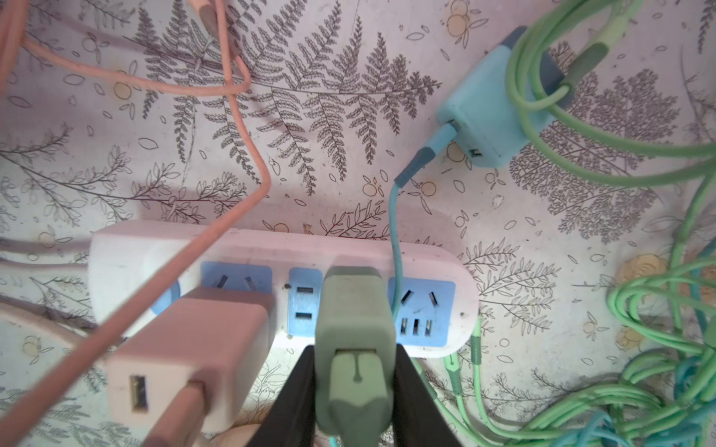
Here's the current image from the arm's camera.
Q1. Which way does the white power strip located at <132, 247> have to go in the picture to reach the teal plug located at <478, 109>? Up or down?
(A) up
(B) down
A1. A

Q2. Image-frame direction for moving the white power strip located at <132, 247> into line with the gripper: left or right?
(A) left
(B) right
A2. B

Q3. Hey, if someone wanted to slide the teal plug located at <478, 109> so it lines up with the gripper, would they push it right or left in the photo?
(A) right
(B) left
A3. B

